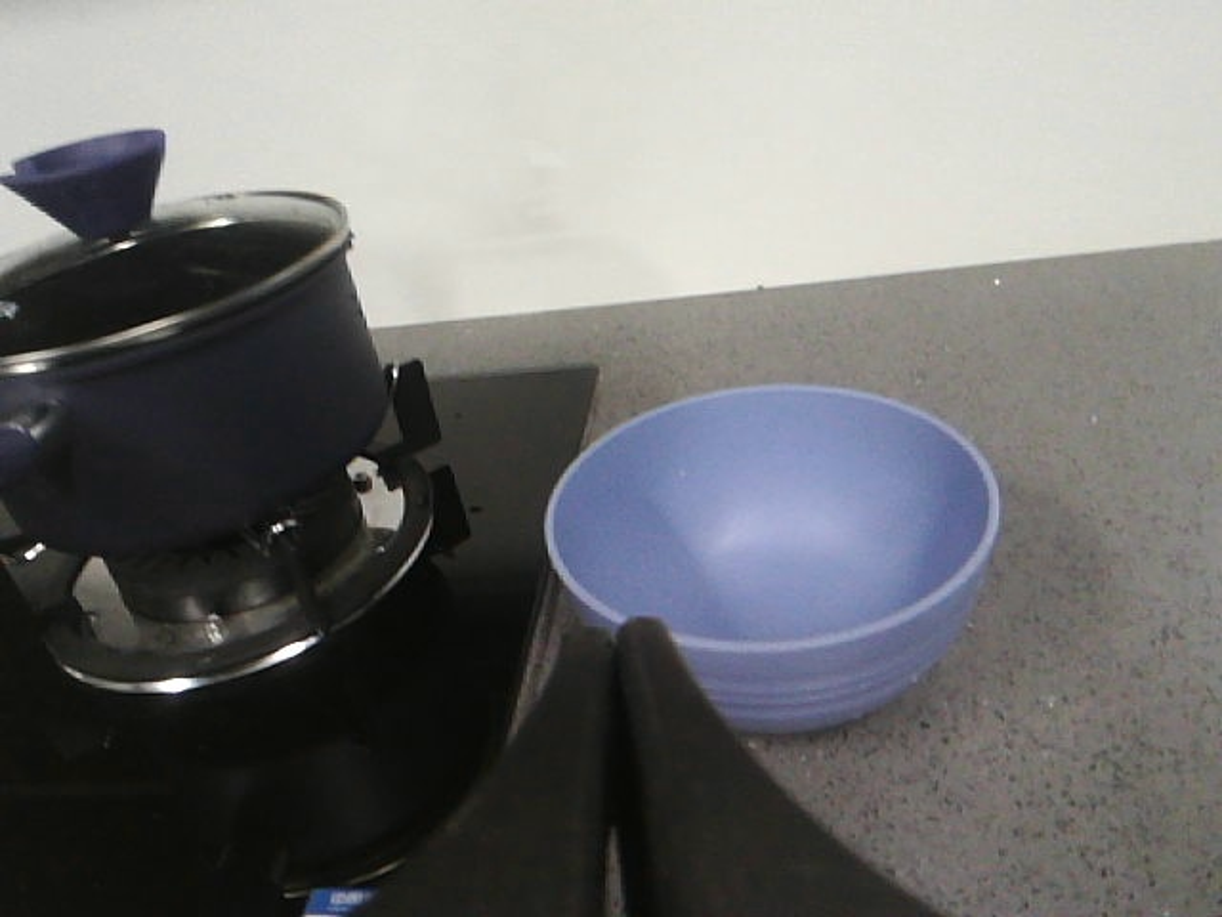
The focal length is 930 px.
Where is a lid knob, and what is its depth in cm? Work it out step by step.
Position in the image: (96, 182)
Edge pixels: (79, 143), (95, 237)
Size in the image = √((95 − 79)² + (237 − 143)²) = 95 px
Actual size ≈ 3.8 cm
Distance = focal length × actual size / size in the image = 930 × 3.8 / 95 = 37.2 cm
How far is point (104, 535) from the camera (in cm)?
35.2
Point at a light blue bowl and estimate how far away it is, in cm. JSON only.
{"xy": [804, 530], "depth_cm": 37.4}
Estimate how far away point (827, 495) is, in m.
0.375
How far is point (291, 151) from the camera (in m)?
0.612
